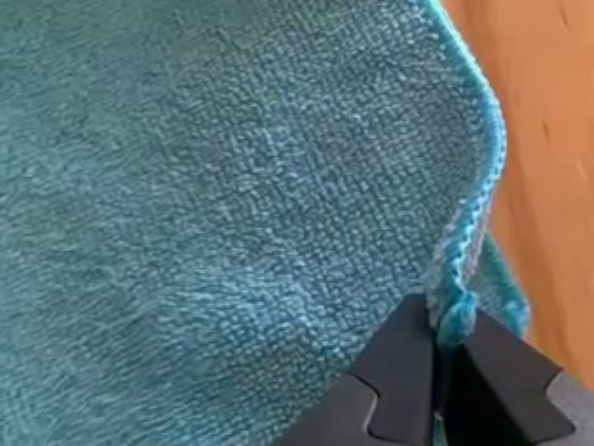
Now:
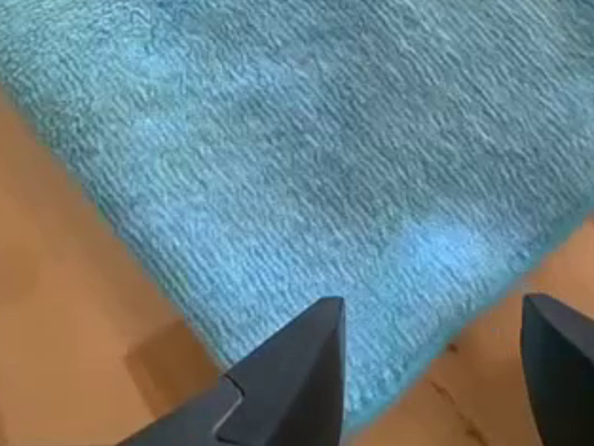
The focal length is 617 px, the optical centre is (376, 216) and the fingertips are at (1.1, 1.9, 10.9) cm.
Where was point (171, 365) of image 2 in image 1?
out of view
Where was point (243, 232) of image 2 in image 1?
[0, 369]
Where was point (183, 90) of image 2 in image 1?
out of view
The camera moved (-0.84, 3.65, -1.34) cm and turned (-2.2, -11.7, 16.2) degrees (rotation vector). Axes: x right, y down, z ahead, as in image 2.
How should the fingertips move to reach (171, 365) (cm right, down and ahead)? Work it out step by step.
Match in image 1: out of view, so can't triangulate
Depth by eye: about 16.6 cm
Right of the camera = (x - centre x) * depth / focal length = (171 - 376) * 16.6 / 617 = -5.5 cm
Down from the camera = (y - centre y) * depth / focal length = (365 - 216) * 16.6 / 617 = 4.0 cm
From the fingertips = (right, down, depth) - fingertips = (-5.5, 4.0, 16.6) - (1.1, 1.9, 10.9) = (-6.6, 2.1, 5.7) cm
Is that point where the fingertips would close? no
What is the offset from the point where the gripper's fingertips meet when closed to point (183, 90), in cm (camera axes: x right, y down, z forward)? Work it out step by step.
Match in image 1: out of view, so can't triangulate
Depth by eye: about 16.9 cm
Right of the camera = (x - centre x) * depth / focal length = (183 - 376) * 16.9 / 617 = -5.3 cm
Down from the camera = (y - centre y) * depth / focal length = (90 - 216) * 16.9 / 617 = -3.5 cm
From the fingertips = (right, down, depth) - fingertips = (-5.3, -3.5, 16.9) - (1.1, 1.9, 10.9) = (-6.4, -5.4, 6.0) cm
Is that point where the fingertips would close? no
